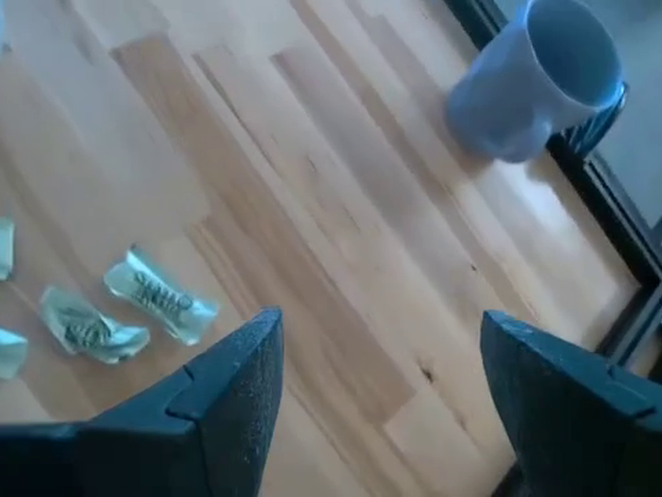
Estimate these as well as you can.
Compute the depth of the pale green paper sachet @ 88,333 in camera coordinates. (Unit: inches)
roughly 8.9 in
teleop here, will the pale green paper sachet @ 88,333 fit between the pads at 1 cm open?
nope
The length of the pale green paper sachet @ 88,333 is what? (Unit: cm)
roughly 5.1 cm
